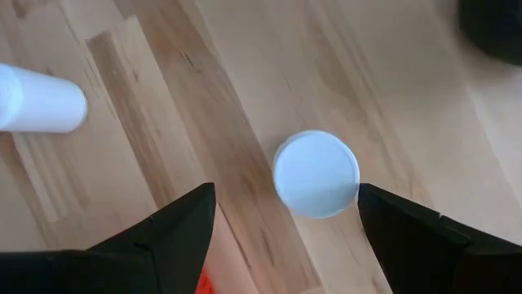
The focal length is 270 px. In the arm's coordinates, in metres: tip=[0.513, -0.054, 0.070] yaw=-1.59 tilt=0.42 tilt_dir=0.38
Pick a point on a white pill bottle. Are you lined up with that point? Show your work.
White pill bottle: pixel (316, 174)
Where the gripper would land: (290, 192)
Gap right in the picture ≈ 0.011 m
Gap up in the picture ≈ 0.007 m
Picture right, in the arm's axes = (cos(yaw), sin(yaw)) = (cos(-1.59), sin(-1.59)) = (-0.019, -1.000)
Picture up, in the arm's axes = (-sin(yaw), cos(yaw)) = (1.000, -0.019)
Move = gap right × picture right + gap up × picture up = 0.011 × (-0.019, -1.000) + 0.007 × (1.000, -0.019) = (0.007, -0.011) m
Target = tip + move = (0.513, -0.054) + (0.007, -0.011) = (0.520, -0.065) m
Length of the move = √(0.007² + (-0.011)²) = 0.013 m
Lined up (within 0.02 m)? 0.013 < 0.02, so yes
